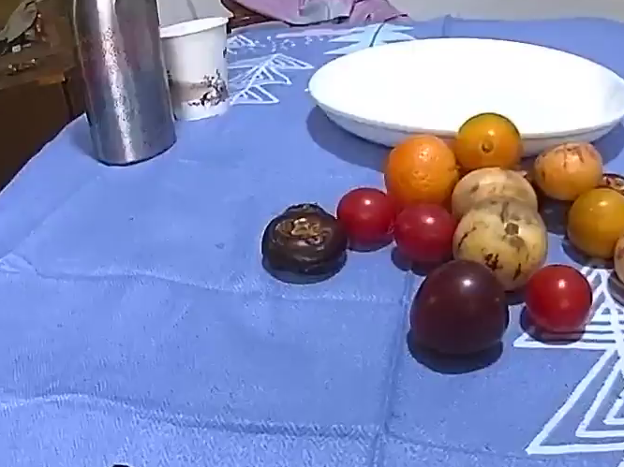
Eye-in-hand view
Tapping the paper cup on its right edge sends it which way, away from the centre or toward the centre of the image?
Away from the centre

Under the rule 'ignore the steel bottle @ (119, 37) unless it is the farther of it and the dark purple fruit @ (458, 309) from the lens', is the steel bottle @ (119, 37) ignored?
No

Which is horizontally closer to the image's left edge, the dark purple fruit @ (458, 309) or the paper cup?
The paper cup

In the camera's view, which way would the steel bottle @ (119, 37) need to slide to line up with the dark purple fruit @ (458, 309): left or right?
Right

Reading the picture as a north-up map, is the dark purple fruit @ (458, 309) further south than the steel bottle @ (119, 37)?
Yes

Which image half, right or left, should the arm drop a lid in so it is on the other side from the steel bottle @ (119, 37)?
Right

